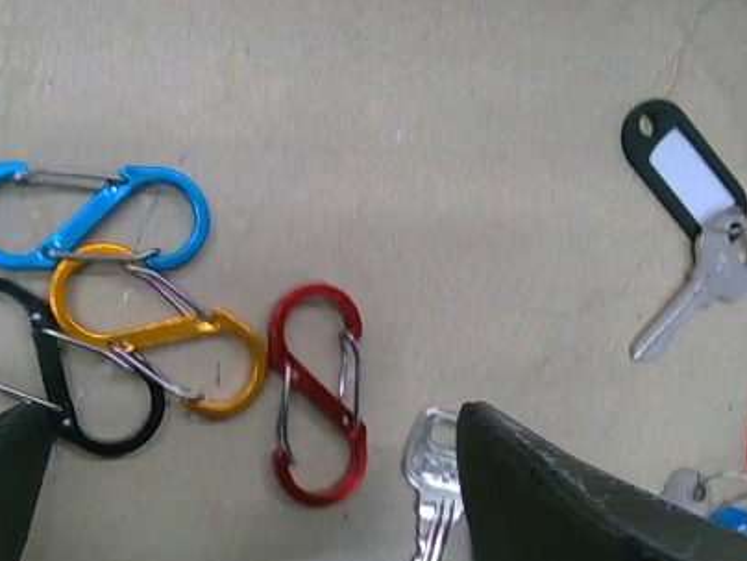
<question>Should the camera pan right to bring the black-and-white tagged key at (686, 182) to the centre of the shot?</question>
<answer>Yes.</answer>
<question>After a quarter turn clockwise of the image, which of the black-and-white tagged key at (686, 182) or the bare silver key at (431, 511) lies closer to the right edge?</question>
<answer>The black-and-white tagged key.</answer>
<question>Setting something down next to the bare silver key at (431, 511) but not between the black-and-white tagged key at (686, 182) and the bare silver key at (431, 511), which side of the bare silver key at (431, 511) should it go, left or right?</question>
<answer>Left.</answer>
